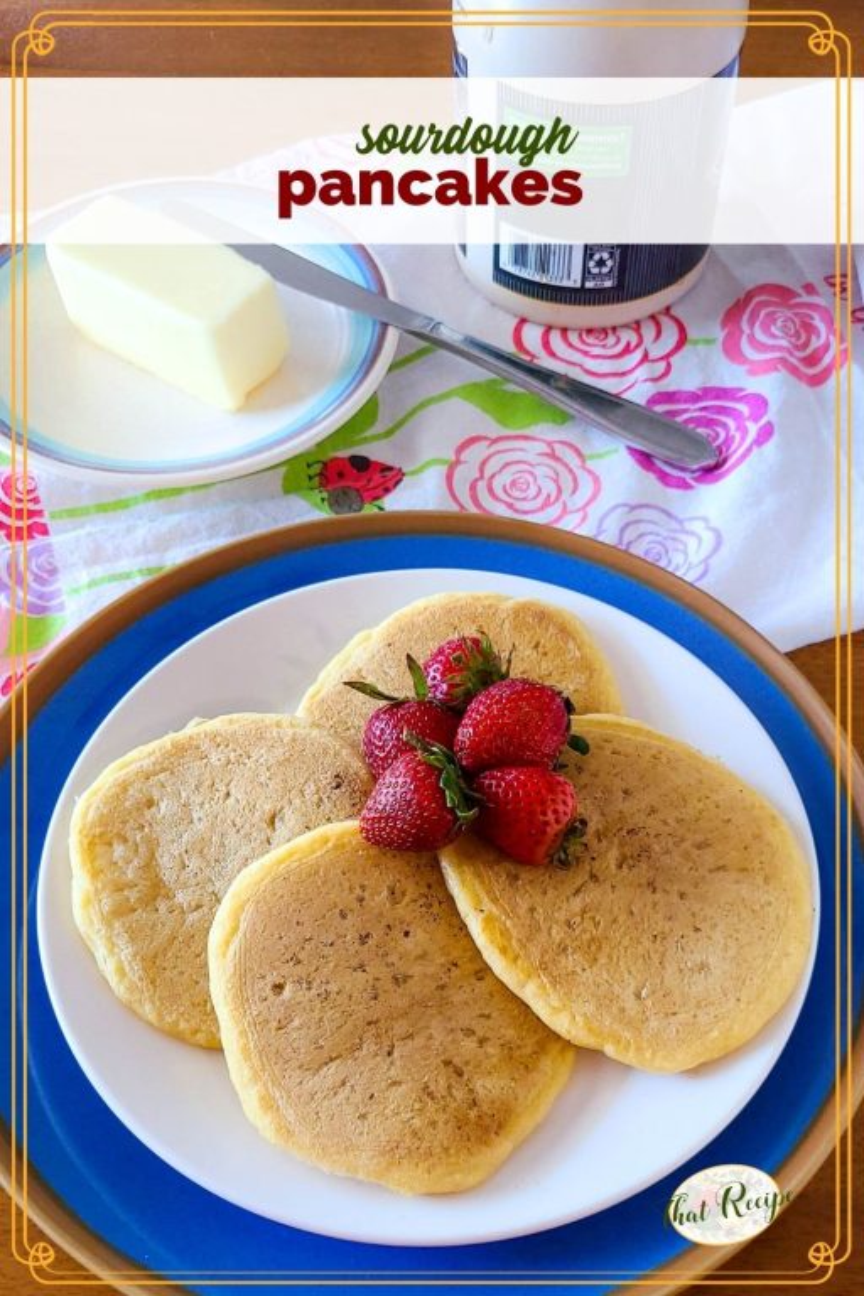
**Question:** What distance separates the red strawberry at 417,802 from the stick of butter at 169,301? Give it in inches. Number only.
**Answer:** 9.8

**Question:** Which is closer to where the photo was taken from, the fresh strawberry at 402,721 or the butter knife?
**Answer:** fresh strawberry

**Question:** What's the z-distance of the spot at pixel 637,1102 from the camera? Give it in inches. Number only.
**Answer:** 20.9

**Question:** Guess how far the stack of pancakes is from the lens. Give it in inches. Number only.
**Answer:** 21.3

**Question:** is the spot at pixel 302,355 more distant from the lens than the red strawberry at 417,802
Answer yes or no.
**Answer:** Yes

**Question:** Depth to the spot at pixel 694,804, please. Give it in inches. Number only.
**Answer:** 22.4

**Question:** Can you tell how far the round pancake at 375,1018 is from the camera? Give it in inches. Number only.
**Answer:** 20.8

